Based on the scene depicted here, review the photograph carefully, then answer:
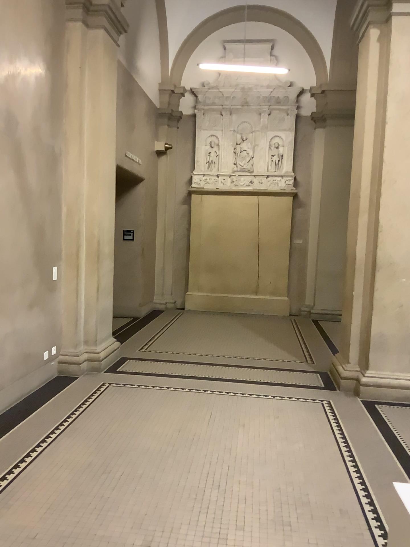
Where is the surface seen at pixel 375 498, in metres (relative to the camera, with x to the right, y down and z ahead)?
(1.06, 1.43, 2.82)

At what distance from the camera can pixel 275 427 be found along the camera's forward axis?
3887 millimetres

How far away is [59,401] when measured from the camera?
423 cm

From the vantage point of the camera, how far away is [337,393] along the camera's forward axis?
4746 millimetres

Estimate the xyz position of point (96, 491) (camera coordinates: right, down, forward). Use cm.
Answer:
(-67, 140, 284)

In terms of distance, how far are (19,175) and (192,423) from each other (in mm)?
2702

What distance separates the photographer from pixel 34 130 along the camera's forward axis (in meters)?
4.47

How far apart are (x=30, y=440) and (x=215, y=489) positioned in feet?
4.93

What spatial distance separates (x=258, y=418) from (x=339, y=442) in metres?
0.74

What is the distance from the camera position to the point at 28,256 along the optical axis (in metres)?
4.41

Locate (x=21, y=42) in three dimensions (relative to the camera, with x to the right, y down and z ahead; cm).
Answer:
(-164, -201, 406)

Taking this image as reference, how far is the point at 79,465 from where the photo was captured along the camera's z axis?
313 cm

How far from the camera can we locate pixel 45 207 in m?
4.89

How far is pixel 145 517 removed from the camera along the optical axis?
260cm

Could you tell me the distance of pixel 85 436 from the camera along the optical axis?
3586mm

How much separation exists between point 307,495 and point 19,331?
9.52 feet
